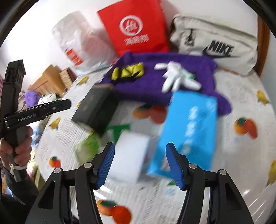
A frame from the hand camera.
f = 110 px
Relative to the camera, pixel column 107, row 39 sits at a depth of 42.0 centimetres.
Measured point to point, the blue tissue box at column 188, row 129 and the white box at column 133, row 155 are 9.3 centimetres apart.
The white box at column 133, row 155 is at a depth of 15.5 centimetres.
